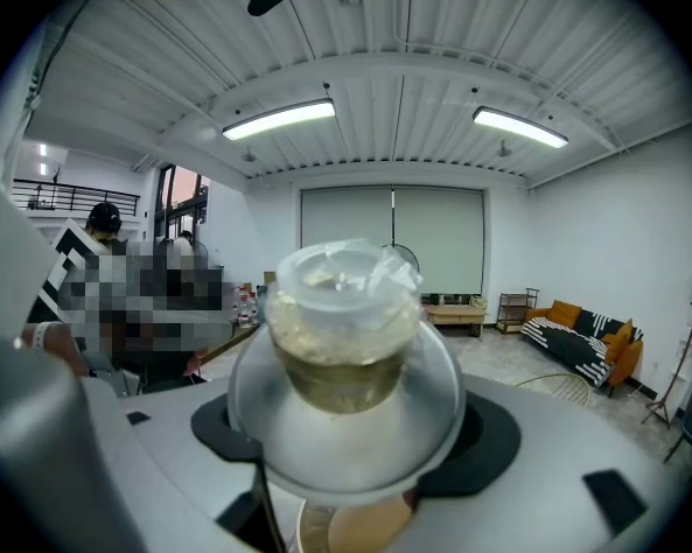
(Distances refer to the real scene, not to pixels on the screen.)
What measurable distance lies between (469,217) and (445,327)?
2132mm

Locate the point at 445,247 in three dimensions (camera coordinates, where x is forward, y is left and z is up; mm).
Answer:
(2996, -1818, 537)

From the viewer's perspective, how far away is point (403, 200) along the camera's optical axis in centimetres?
307.4

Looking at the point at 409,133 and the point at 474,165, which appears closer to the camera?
the point at 409,133

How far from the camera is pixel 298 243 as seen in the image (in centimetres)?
336.7

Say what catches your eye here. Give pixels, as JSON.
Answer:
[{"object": "container", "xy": [344, 323]}]

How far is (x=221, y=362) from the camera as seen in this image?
1.829 meters

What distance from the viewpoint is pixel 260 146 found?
2218 mm

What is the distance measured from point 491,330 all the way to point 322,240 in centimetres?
364.7

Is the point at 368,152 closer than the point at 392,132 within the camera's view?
No

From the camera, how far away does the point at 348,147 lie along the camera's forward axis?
2.428 metres

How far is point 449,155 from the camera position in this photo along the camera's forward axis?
236.3 cm

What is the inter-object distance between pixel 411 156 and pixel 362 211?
1.293m

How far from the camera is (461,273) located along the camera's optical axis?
2.978 meters

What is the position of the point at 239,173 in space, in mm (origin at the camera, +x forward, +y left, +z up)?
(2948, 2092, 2058)

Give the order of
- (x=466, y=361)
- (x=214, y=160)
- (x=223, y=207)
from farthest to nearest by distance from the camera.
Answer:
(x=223, y=207) > (x=214, y=160) > (x=466, y=361)

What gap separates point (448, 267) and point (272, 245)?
11.174 ft

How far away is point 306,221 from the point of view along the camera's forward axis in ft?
11.171
